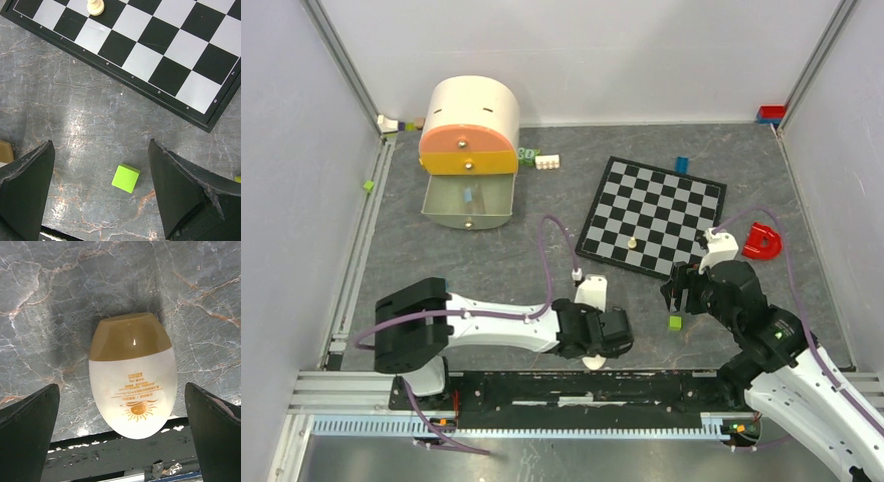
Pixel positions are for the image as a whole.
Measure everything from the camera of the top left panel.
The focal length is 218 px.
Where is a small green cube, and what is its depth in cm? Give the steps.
Position in the image: (126, 178)
Opposite edges: (121, 188), (130, 166)
Span in pixels = sqrt((130 - 121)^2 + (188 - 166)^2) = 24 px
True span: about 2.7 cm
Depth = focal length * true span / span in pixels = 218 * 2.7 / 24 = 24.5 cm
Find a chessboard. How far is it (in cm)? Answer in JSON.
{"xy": [152, 45], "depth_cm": 25.1}
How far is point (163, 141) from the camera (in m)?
0.262
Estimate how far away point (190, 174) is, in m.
0.087
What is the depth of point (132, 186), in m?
0.243
